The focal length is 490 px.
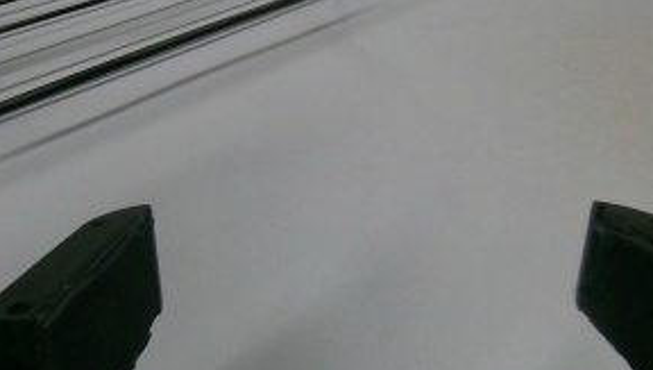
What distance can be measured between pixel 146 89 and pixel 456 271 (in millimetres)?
149

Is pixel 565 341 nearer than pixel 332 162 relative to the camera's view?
Yes

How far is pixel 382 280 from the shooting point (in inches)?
6.40

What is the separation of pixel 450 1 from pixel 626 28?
0.102 m

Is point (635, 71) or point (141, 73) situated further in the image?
point (635, 71)

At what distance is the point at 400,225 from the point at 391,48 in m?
0.110

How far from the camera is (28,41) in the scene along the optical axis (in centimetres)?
22.8

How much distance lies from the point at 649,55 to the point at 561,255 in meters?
0.159

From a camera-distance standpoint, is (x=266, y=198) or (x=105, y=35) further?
(x=105, y=35)

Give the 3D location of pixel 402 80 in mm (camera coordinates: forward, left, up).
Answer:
(234, -35, 49)

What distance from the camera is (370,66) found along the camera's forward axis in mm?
238

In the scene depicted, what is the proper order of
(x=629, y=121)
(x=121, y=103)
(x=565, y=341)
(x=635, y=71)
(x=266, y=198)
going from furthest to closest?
1. (x=635, y=71)
2. (x=629, y=121)
3. (x=121, y=103)
4. (x=266, y=198)
5. (x=565, y=341)

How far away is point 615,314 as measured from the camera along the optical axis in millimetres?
84

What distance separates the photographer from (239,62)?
231 millimetres

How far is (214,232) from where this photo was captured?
169mm

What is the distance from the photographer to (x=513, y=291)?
16.4 cm

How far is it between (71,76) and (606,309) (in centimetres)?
21.6

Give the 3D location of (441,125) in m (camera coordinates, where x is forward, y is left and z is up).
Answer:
(0.215, -0.049, 0.025)

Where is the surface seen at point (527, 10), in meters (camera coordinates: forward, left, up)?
(0.287, -0.115, 0.100)

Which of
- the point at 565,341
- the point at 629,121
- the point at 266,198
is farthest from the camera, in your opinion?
the point at 629,121

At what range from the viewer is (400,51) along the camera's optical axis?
0.818 feet

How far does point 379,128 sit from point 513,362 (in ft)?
0.345

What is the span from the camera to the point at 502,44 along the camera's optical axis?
0.262 m
